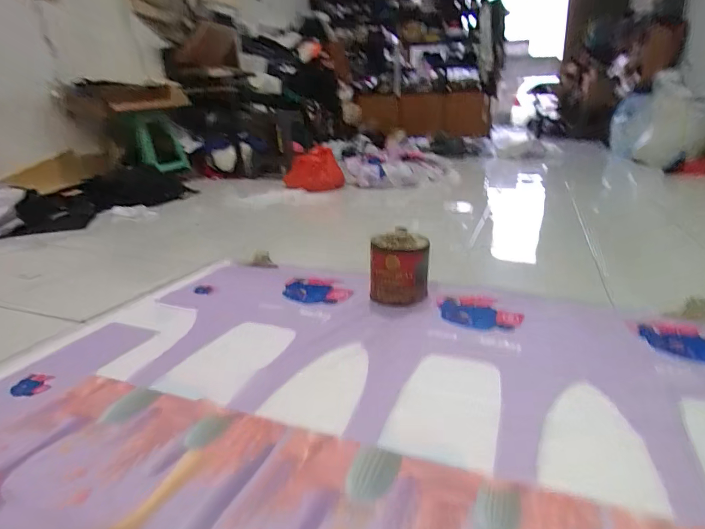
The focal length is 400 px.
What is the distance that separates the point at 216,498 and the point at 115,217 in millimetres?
1804

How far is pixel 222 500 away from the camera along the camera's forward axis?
51.9cm

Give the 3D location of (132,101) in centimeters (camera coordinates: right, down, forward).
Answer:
(-127.5, -96.0, 250.6)

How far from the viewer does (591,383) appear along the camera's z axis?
0.661 metres

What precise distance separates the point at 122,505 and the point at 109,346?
0.447m

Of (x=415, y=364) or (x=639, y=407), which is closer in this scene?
(x=639, y=407)

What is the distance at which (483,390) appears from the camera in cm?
65.2

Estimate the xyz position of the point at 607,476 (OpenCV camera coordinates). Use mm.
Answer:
(359, 299, 518)

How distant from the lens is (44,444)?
64.6 cm

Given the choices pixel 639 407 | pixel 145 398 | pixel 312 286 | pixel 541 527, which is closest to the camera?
pixel 541 527

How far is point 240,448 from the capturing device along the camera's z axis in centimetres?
58.8

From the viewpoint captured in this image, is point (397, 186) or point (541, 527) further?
point (397, 186)

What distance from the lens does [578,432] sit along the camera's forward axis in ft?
1.884

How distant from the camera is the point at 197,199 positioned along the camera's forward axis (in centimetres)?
236.4

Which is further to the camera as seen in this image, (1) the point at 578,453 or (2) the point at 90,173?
(2) the point at 90,173

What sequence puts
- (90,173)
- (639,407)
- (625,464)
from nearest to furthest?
(625,464) → (639,407) → (90,173)

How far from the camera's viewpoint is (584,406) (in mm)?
596

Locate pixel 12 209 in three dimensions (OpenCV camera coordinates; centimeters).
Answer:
(-147.6, -24.2, 193.8)

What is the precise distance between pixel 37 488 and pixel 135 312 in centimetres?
50.2

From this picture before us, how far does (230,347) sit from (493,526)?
0.600 m

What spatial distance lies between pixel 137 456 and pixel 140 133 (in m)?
2.447

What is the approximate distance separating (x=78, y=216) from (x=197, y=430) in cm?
179.1

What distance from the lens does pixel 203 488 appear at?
53.7 centimetres
